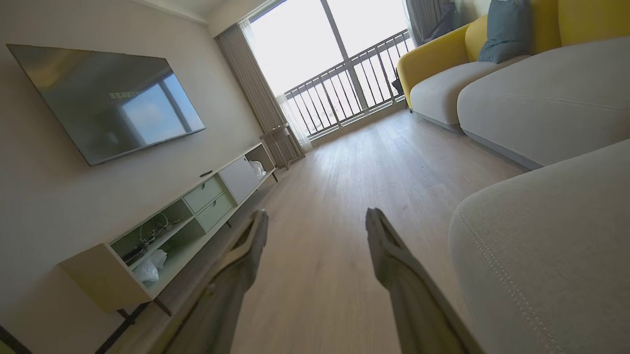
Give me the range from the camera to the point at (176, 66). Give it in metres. Approx. 2.485 metres
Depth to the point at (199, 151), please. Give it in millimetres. Approx. 2289 millimetres
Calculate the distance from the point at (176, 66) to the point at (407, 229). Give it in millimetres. Approx. 2685 millimetres
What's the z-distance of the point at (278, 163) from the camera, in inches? Approx. 134.1 inches
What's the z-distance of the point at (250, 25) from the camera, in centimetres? Approx. 337.7 centimetres
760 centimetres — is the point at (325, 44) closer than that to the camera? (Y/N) Y
